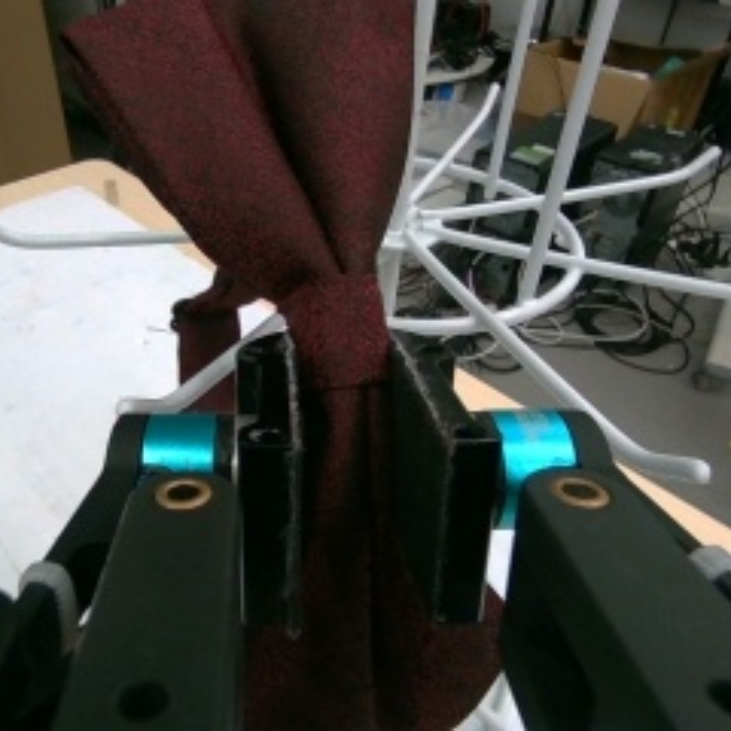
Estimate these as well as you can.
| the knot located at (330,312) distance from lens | 9.9 cm |
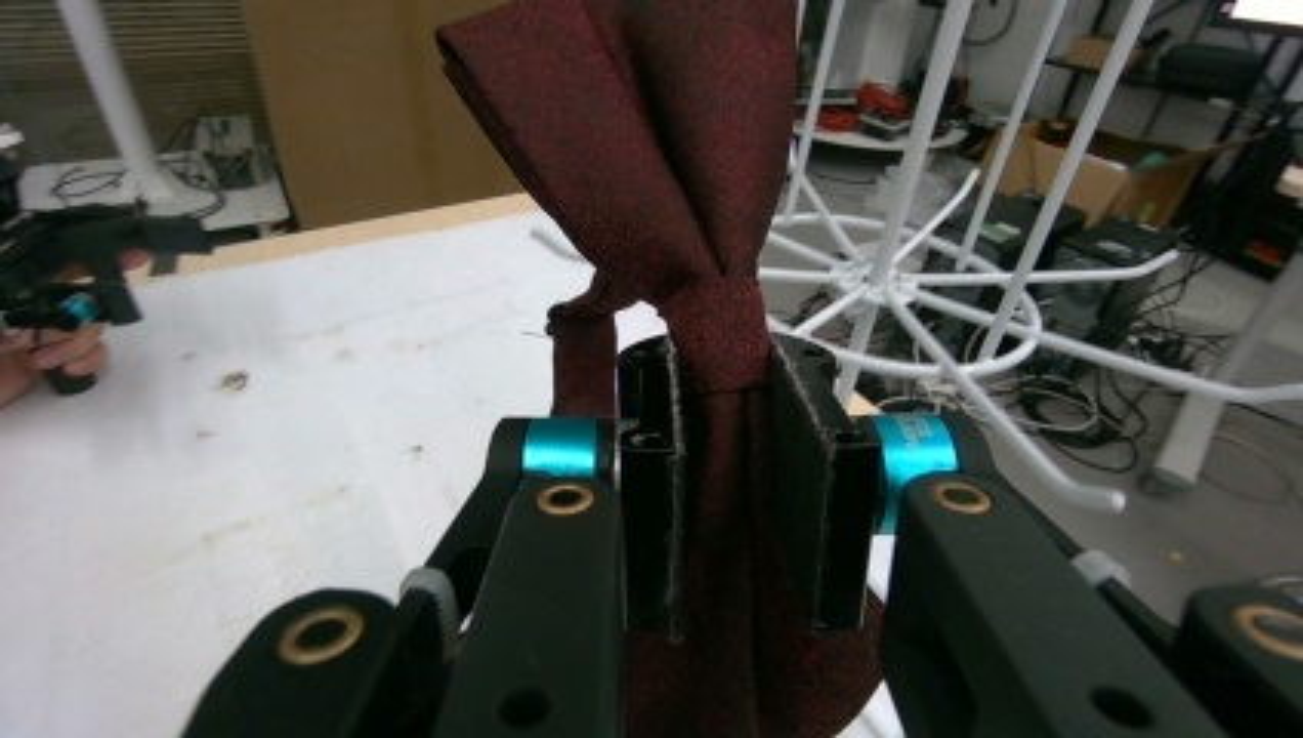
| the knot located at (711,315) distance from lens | 9.9 cm |
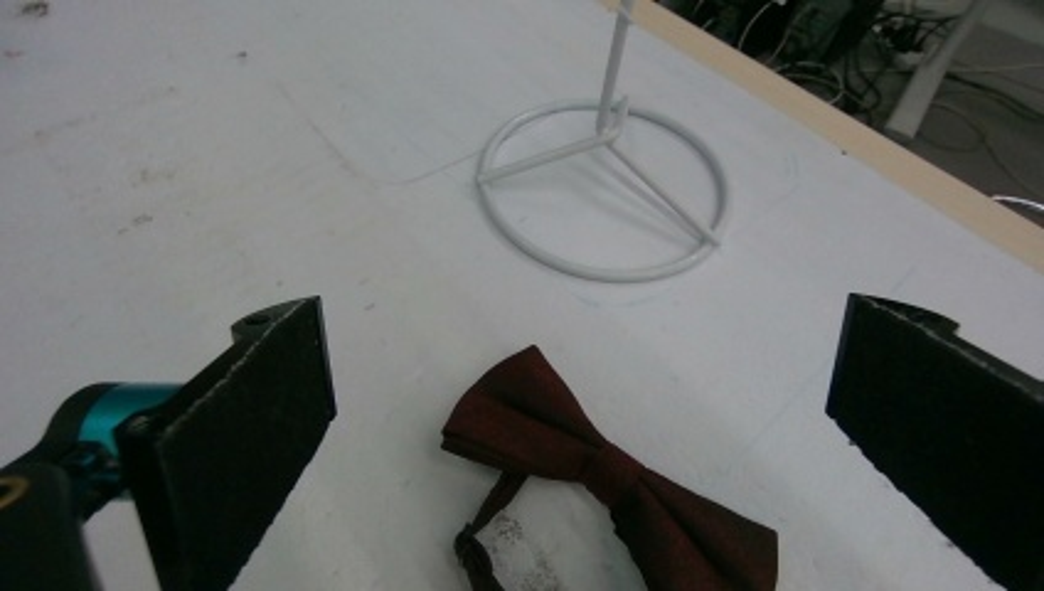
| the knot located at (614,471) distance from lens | 18.3 cm |
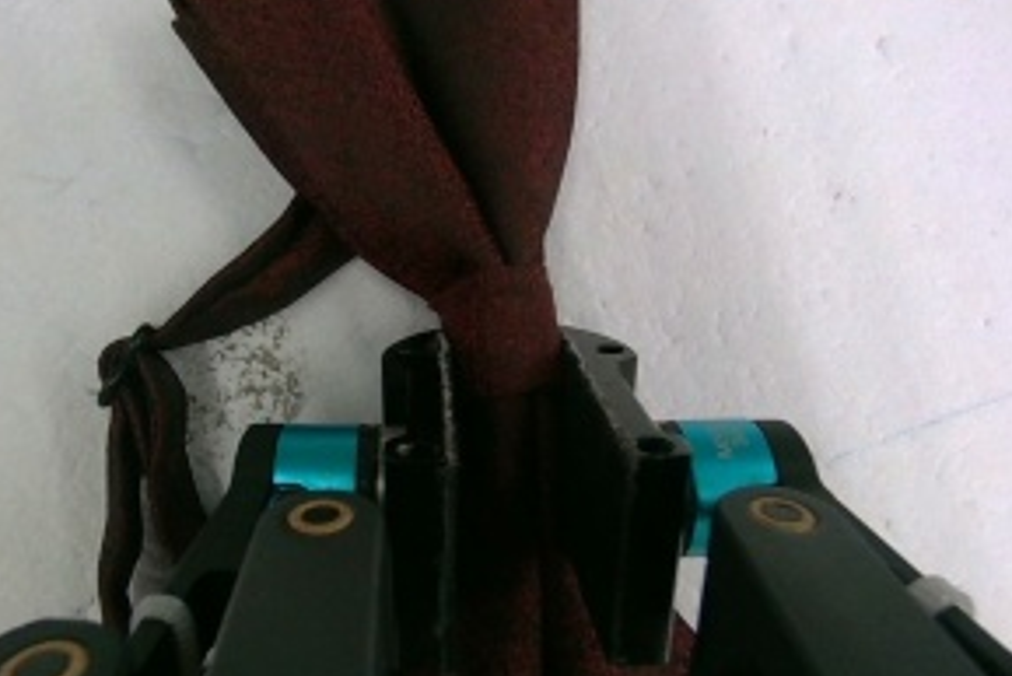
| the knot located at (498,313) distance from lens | 8.8 cm |
